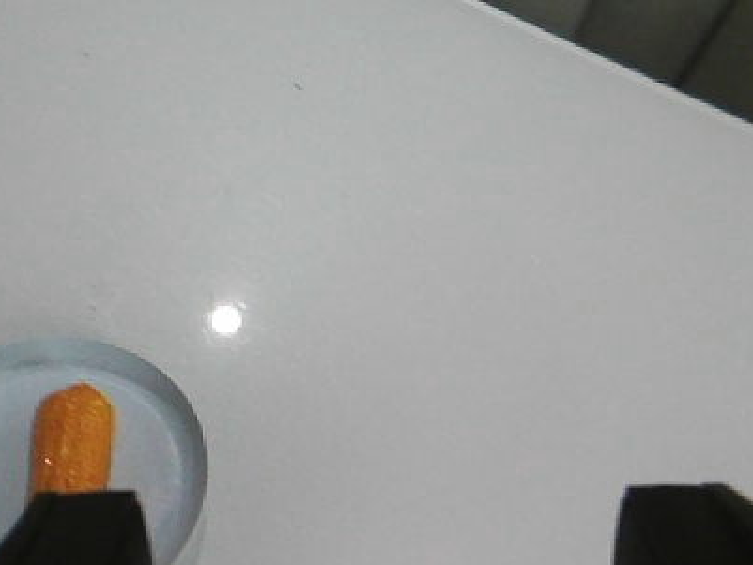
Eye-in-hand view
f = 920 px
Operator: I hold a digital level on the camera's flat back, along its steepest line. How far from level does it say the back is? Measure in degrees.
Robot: Approx. 33 deg
